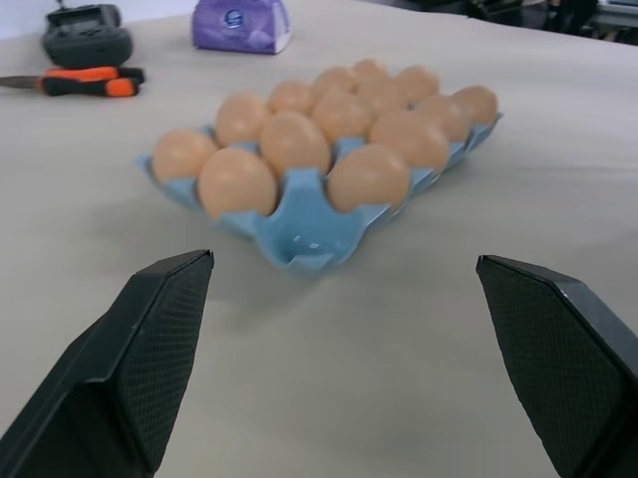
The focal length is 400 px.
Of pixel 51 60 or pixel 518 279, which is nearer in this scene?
pixel 518 279

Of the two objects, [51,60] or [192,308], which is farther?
[51,60]

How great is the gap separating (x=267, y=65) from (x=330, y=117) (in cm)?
29.5

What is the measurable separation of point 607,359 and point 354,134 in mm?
190

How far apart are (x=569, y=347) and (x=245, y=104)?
213 millimetres

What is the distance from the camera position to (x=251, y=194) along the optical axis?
182 millimetres

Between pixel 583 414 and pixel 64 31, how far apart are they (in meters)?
0.551

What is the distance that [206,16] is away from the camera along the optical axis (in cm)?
48.5

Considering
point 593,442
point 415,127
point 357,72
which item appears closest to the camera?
point 593,442

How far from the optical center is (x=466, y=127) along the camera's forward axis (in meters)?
0.241

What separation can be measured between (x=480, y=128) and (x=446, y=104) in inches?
1.46

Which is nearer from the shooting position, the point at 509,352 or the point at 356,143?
the point at 509,352

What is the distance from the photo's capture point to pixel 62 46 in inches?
15.36

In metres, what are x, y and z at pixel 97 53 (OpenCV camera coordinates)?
(-0.232, -0.196, 0.407)

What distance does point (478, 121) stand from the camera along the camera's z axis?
265 millimetres

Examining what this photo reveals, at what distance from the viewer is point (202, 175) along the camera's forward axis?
184 millimetres

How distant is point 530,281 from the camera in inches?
3.11

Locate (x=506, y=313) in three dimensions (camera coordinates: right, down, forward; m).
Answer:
(0.042, 0.017, 0.088)

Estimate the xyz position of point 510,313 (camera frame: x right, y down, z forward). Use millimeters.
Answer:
(42, 16, 87)

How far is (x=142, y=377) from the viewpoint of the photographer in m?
0.063

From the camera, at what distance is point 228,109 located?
233mm

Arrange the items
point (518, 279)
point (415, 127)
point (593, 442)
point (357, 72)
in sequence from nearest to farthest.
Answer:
1. point (593, 442)
2. point (518, 279)
3. point (415, 127)
4. point (357, 72)
